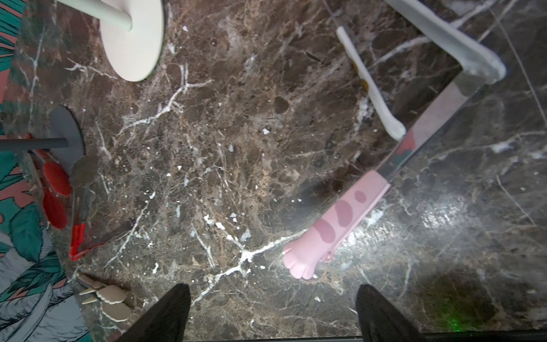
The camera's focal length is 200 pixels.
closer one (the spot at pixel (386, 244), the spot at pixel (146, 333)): the spot at pixel (146, 333)
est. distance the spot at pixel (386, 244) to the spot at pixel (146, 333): 19.1 cm
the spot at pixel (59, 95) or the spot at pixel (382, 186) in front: the spot at pixel (382, 186)
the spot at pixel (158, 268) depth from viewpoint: 35.3 cm
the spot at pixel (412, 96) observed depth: 15.9 cm
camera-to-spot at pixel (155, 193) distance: 32.0 cm
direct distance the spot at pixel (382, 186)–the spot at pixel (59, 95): 60.2 cm
